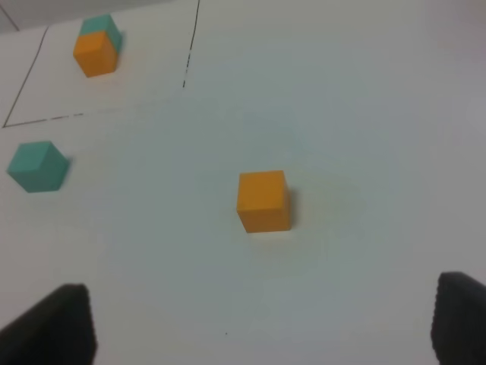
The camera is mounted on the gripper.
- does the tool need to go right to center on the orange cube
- Yep.
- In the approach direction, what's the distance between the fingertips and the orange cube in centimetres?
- About 24.4 cm.
